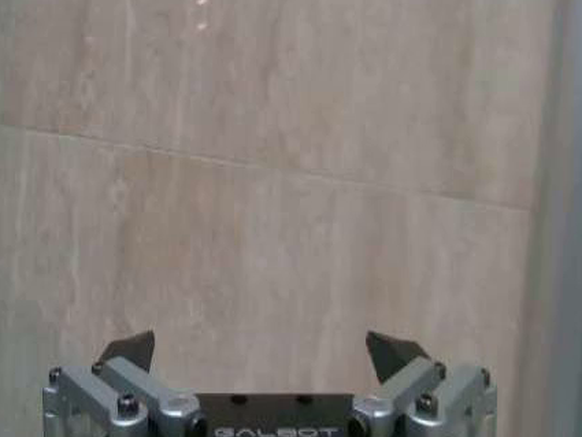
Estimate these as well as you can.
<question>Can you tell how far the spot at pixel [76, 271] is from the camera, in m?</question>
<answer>It's 0.343 meters away.</answer>
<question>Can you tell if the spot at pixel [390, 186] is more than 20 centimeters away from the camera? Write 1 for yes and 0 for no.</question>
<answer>1</answer>
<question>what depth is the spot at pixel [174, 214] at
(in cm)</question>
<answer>Maybe 35.6 centimeters.</answer>
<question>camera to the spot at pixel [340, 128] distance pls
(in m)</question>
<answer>Around 0.380 meters.</answer>
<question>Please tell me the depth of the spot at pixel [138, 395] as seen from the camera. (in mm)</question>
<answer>Looks like 133 millimeters.</answer>
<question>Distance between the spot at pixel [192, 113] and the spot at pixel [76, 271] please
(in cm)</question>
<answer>Looks like 13.6 centimeters.</answer>
